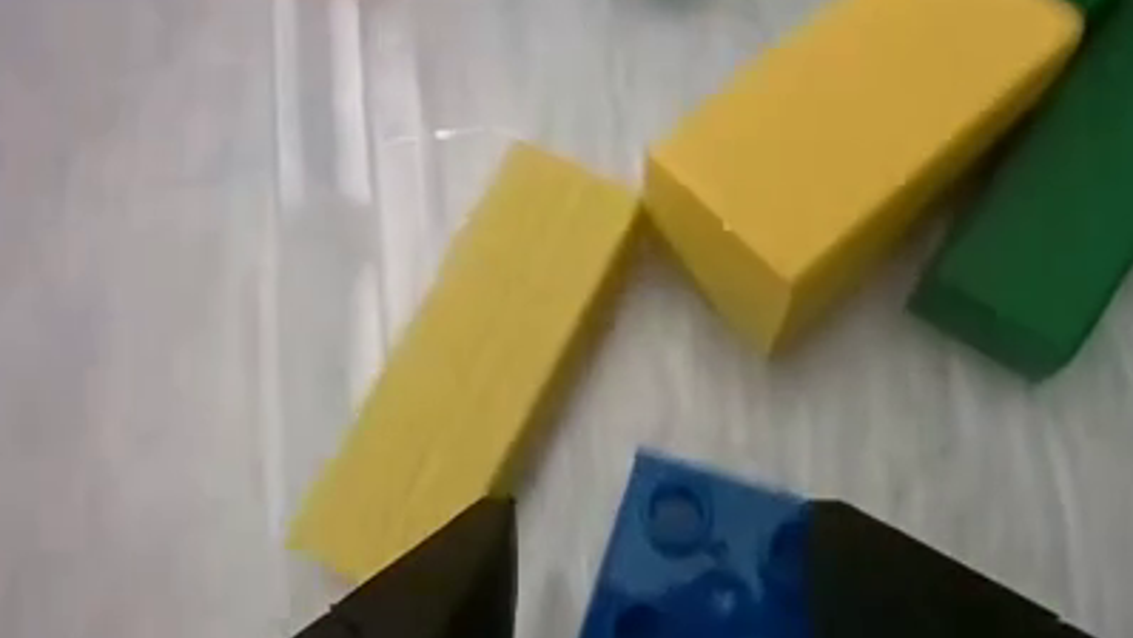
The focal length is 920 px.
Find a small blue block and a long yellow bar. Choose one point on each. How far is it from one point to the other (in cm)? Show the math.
Small blue block: pixel (701, 602), depth ~ 11.9 cm
Long yellow bar: pixel (468, 360), depth ~ 14.0 cm
Gap across the image ~ 4.5 cm
Depth gap = 14.0 - 11.9 = 2.1 cm
Straight-line distance = sqrt(gap across the image**2 + depth gap**2) = sqrt(4.5**2 + 2.1**2) = 5.0 cm
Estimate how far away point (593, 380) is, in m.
0.152
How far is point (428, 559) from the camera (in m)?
0.087
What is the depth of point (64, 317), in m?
0.164
